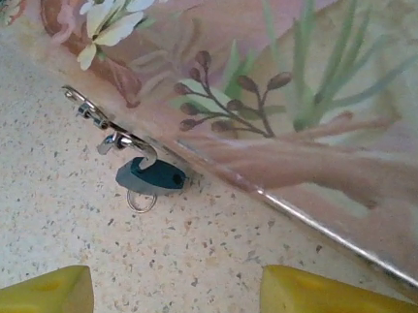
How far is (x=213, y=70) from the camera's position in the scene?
0.273 ft

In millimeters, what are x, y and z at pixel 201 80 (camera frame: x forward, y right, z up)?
(84, -2, 17)

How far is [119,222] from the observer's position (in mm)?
192

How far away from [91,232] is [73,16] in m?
0.118

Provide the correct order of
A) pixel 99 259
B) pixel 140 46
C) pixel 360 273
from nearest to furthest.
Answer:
pixel 140 46 → pixel 360 273 → pixel 99 259

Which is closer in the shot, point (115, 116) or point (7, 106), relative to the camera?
point (115, 116)

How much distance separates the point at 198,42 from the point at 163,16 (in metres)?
0.018

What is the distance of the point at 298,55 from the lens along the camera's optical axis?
0.242 ft

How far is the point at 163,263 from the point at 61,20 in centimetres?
11.0

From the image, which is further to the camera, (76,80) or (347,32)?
(76,80)

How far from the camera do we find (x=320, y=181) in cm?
6.3

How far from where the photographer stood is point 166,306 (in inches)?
6.42

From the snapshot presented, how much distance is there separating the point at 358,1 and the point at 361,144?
29 mm

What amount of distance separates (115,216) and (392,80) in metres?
0.159

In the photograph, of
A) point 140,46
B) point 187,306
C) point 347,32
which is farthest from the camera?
point 187,306

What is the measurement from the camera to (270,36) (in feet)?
0.259

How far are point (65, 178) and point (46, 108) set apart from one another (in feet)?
0.225

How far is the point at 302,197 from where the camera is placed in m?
0.064

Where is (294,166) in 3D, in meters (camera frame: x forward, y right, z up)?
(0.066, 0.014, -0.002)

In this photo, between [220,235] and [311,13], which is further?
[220,235]

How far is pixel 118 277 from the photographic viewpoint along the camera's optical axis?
7.08 inches

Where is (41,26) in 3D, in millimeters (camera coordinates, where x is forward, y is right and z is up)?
(130, -61, 47)

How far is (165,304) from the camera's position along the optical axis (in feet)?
0.537
